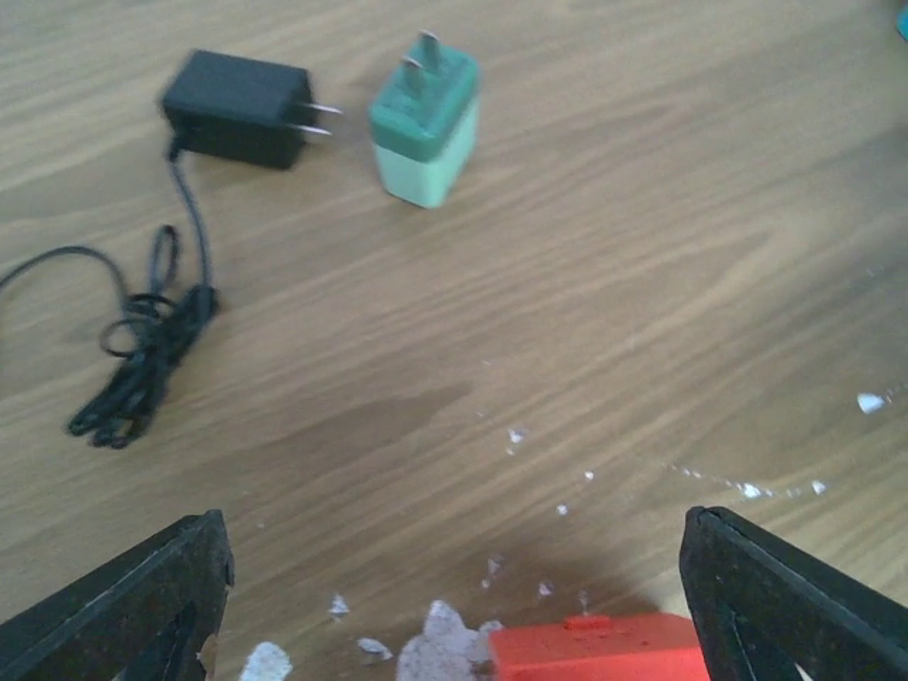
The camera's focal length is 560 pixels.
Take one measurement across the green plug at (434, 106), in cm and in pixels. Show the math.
True span ~ 5.8 cm
Edges: (386, 190), (465, 54)
Span in the image = sqrt((465 - 386)**2 + (190 - 54)**2) = 157 px
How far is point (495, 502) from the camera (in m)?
0.19
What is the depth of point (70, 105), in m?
0.24
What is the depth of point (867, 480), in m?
0.19
